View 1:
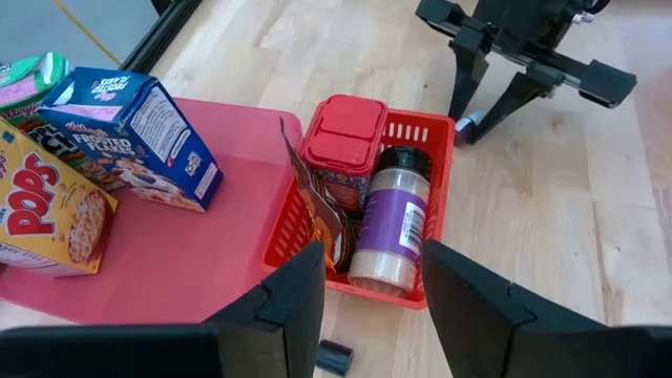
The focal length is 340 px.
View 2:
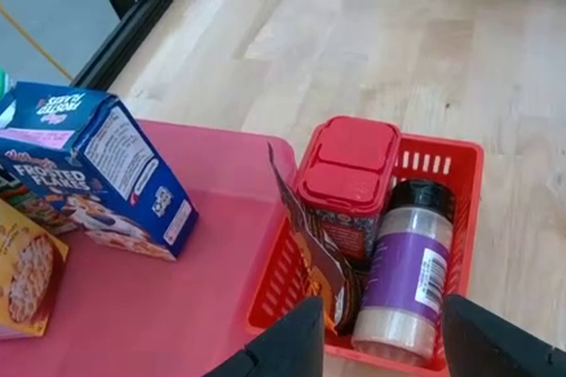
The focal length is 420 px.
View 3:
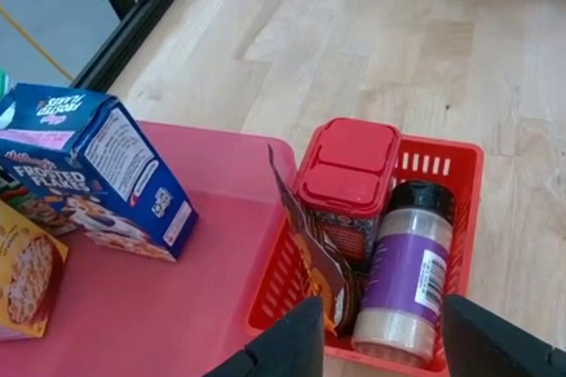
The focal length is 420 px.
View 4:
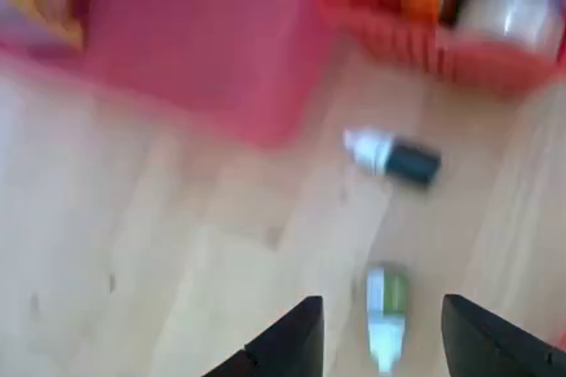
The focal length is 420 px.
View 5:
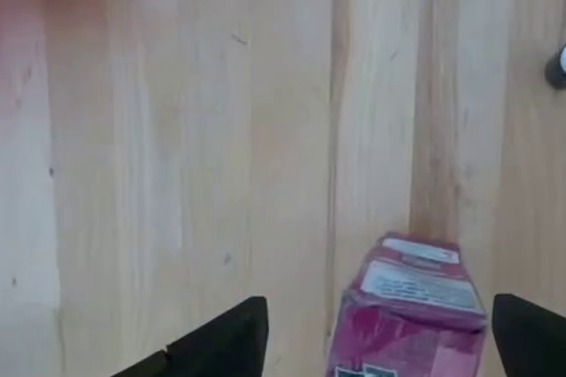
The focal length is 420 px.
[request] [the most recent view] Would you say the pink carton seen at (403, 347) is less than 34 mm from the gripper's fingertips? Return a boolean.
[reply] True
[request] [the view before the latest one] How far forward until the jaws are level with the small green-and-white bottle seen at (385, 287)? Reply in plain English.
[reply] Counting only the direction the gripper points, the small green-and-white bottle seen at (385, 287) is ahead of the jaw tips by 78 mm.
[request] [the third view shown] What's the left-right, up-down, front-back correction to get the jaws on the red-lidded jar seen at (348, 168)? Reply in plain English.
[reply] Relative to the jaws and in their own frame, the red-lidded jar seen at (348, 168) is 6 mm to the left, 11 mm up and 138 mm forward.
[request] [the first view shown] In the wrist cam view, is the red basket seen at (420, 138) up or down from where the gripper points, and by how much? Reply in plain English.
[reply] Looking through the wrist camera, the vertical separation between the gripper's forward line and the red basket seen at (420, 138) is 1 mm up.
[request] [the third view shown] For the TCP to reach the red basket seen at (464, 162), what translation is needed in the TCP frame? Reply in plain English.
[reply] To bring the fingertips to the red basket seen at (464, 162), the gripper must move 70 mm to the right, 8 mm up and 177 mm forward.
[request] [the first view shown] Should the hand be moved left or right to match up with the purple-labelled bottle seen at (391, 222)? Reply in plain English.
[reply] The lateral correction needed for the purple-labelled bottle seen at (391, 222) is to the right.
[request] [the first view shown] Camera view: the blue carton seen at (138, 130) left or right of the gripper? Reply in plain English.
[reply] To line up with the blue carton seen at (138, 130), the gripper must shift left.
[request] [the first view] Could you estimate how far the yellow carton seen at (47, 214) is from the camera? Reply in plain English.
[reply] The camera depth at the yellow carton seen at (47, 214) is 251 mm.
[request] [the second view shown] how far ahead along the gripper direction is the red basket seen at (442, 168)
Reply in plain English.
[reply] The gripper's remaining advance to be level with the red basket seen at (442, 168) is 186 mm.
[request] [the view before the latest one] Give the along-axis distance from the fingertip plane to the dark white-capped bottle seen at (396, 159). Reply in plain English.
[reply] The dark white-capped bottle seen at (396, 159) lies ahead of the gripper tips, along the gripper axis, by 107 mm.
